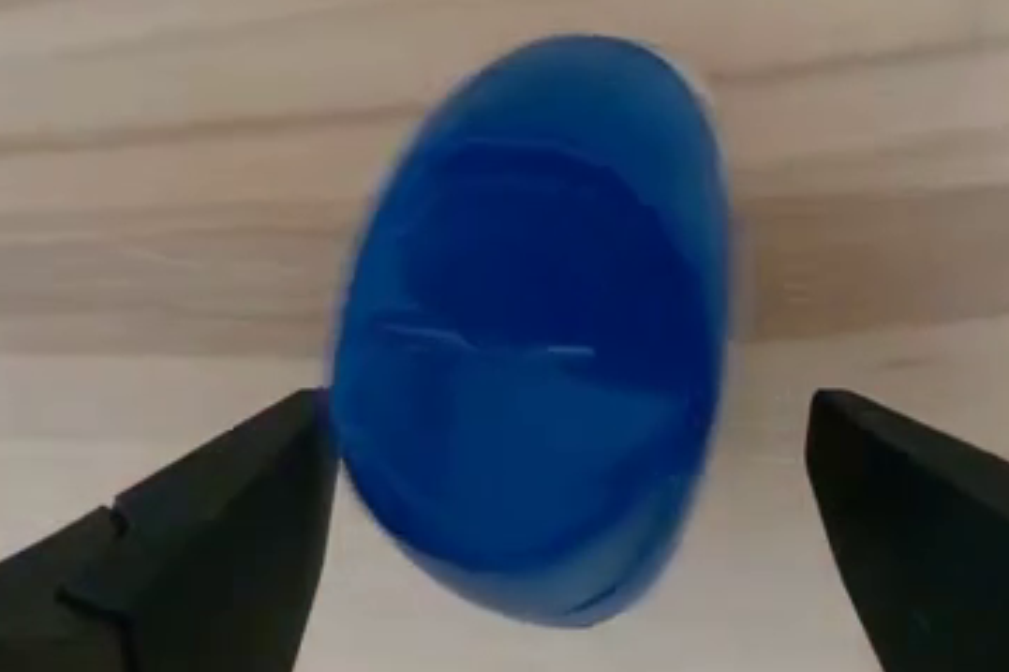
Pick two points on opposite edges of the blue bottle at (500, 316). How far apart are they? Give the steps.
True span ≈ 3.9 cm
Edge pixels: (348, 287), (721, 358)
Span in the image = √((721 − 348)² + (358 − 287)²) = 380 px
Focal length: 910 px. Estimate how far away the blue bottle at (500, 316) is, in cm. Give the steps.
Distance = focal length × true span / span in the image = 910 × 3.9 / 380 = 9.3 cm
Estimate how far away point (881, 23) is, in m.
0.164
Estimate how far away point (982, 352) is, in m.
0.158
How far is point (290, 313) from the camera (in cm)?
19.8
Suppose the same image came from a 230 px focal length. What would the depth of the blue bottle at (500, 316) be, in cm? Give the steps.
Distance = focal length × true span / span in the image = 230 × 3.9 / 380 = 2.4 cm
